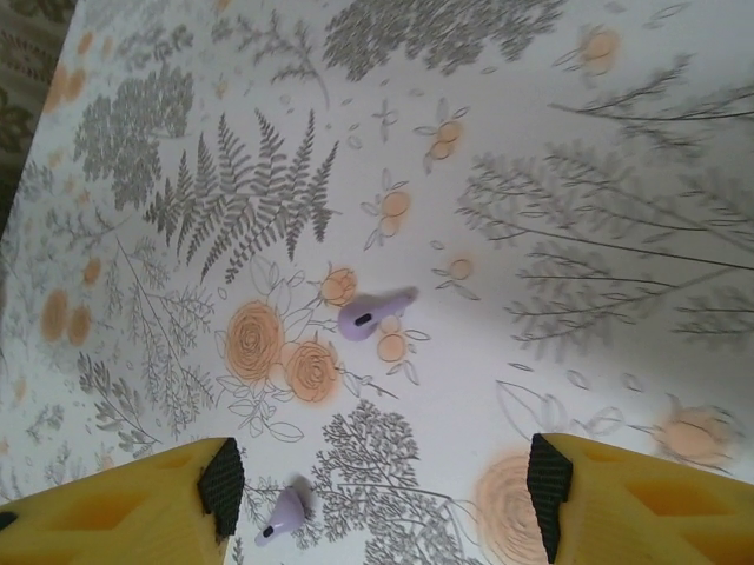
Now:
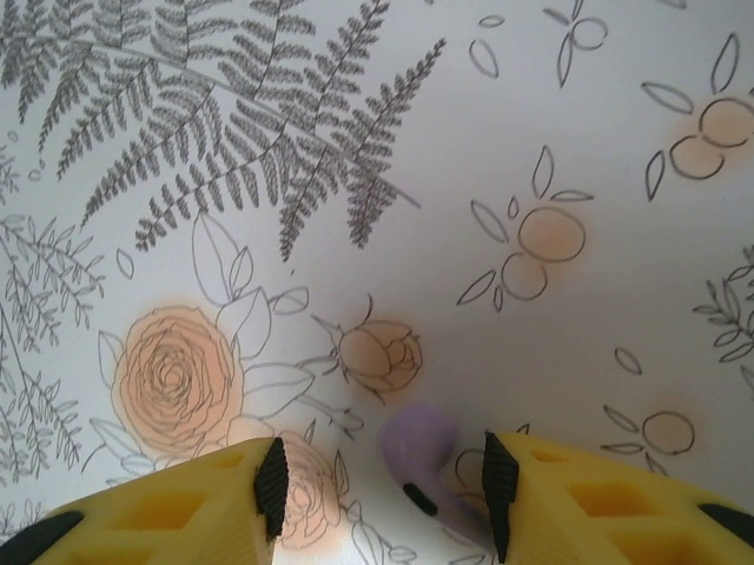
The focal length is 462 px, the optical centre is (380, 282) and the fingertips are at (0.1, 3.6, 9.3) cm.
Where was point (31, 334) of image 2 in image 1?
[183, 347]
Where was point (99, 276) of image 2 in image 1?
[211, 304]
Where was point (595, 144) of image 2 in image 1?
[403, 160]
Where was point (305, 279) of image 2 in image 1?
[301, 266]
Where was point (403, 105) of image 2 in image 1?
[327, 174]
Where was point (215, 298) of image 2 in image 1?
[264, 292]
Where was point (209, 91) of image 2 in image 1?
[247, 199]
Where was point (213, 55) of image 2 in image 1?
[247, 183]
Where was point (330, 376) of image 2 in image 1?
[319, 306]
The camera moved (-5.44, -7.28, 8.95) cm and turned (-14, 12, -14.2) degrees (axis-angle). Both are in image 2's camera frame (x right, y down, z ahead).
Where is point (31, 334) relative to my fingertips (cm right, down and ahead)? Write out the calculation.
Same point in image 1: (183, 347)
Lens distortion: small
With the camera's turn undone = (183, 347) rotated by (14, -12, 14.2) degrees = (57, 165)
Shift in y = 165 - 334 = -169 px
Pixels from centre = 165 - 282 = -117 px
Depth = (focal length × move down - pixels from centre × move ahead) / shift = (462 × (-7.28) - (-117) × 8.95) / (-169) = (-3363.36 - (-1047.15)) / (-169) = -2316.21 / (-169) = 13.7 cm
Right of the camera ≈ -10.5 cm
Down from the camera ≈ 1.6 cm
Offset = (right, down, depth) - fingertips = (-10.5, 1.6, 13.7) - (0.1, 3.6, 9.3) = (-10.6, -2.0, 4.4) cm
Would the fingertips close on that exact spot? no
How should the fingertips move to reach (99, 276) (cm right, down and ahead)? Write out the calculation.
Same point in image 1: (211, 304)
Lens distortion: small
With the camera's turn undone = (211, 304) rotated by (14, -12, 14.2) degrees = (98, 125)
Shift in y = 125 - 276 = -151 px
Pixels from centre = 125 - 282 = -157 px
Depth = (focal length × move down - pixels from centre × move ahead) / shift = (462 × (-7.28) - (-157) × 8.95) / (-151) = (-3363.36 - (-1405.15)) / (-151) = -1958.21 / (-151) = 13.0 cm
Right of the camera = (x - centre x) × depth / focal length = (99 - 380) × 13.0 / 462 = -7.9 cm
Down from the camera = (y - centre y) × depth / focal length = (276 - 282) × 13.0 / 462 = -0.2 cm
Offset = (right, down, depth) - fingertips = (-7.9, -0.2, 13.0) - (0.1, 3.6, 9.3) = (-8.0, -3.8, 3.7) cm
Would the fingertips close on that exact spot? no
